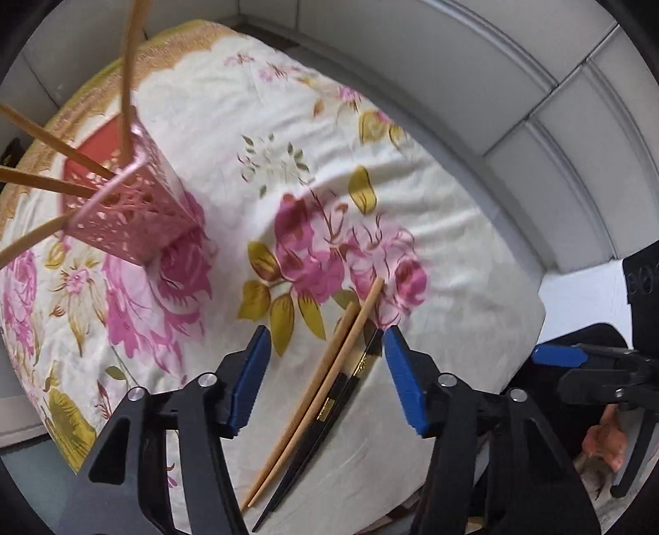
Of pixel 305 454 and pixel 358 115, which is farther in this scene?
pixel 358 115

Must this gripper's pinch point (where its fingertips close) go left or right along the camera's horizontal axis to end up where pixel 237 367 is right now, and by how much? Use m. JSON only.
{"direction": "left", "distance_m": 0.033}

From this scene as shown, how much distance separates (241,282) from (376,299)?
0.353 ft

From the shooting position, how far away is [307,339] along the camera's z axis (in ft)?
0.62

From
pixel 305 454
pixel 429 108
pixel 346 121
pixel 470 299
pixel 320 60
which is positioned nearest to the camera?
pixel 305 454

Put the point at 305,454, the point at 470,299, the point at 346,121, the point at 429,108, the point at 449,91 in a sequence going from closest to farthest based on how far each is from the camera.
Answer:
the point at 305,454, the point at 470,299, the point at 346,121, the point at 449,91, the point at 429,108

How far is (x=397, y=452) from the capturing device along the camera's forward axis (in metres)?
0.17

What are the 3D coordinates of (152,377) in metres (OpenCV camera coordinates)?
(-0.151, 0.092, 0.163)

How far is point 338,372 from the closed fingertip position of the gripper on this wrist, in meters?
0.07

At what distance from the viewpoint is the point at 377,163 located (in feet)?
0.73

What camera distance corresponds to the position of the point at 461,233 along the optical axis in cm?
22.1

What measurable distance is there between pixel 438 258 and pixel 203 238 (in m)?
0.21

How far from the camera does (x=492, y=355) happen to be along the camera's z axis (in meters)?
0.20

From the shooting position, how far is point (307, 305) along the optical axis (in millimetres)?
194

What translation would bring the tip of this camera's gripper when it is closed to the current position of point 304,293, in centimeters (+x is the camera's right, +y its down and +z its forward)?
(-1.9, -1.6, 6.5)

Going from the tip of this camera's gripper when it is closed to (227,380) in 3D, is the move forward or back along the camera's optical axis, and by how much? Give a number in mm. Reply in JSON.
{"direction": "back", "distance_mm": 54}

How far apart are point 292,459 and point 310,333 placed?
0.11 metres

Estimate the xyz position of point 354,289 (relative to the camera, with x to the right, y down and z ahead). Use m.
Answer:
(0.020, 0.016, 0.201)

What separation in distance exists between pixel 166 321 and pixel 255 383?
5.41 inches

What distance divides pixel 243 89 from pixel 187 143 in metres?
0.10

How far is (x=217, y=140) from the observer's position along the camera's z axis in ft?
0.70

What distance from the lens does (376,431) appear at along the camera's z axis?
17.7 cm

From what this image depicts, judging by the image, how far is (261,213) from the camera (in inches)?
7.99

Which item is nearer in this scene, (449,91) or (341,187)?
(341,187)

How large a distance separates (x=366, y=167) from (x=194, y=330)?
206 millimetres

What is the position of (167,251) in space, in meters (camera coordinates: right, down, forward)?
(-0.140, -0.015, 0.187)

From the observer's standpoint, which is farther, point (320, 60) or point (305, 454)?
point (320, 60)
